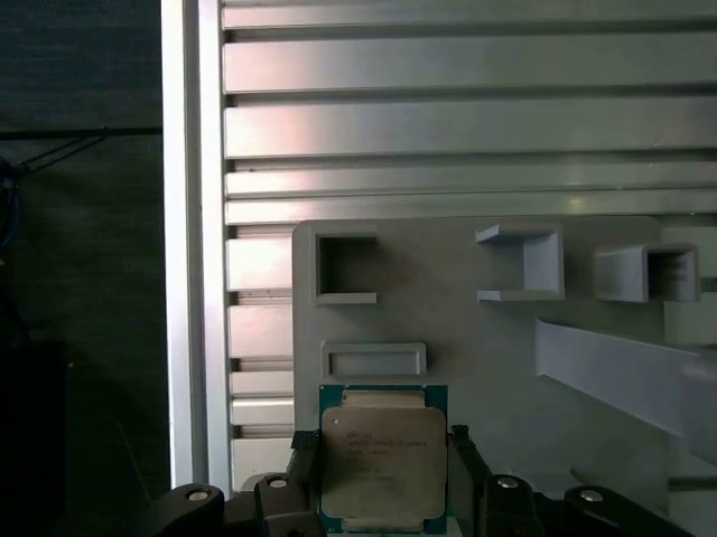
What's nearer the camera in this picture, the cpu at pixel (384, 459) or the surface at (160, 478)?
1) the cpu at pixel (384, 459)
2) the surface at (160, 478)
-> 1)
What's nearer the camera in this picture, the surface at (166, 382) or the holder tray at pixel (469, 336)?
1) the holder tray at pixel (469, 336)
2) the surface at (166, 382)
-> 1)
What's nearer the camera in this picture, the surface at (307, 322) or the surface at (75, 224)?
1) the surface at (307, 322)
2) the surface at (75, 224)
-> 1)
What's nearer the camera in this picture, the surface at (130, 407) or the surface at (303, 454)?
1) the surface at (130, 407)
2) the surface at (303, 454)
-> 2)
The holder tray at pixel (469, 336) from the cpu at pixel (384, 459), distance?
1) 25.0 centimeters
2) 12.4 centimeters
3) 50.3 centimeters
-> 2)
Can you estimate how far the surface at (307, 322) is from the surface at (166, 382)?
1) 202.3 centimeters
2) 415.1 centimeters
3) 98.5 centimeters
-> 3)
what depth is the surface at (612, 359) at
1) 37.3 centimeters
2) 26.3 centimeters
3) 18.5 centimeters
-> 3)
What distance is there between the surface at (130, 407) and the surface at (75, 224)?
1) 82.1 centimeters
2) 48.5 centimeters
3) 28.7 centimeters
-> 2)
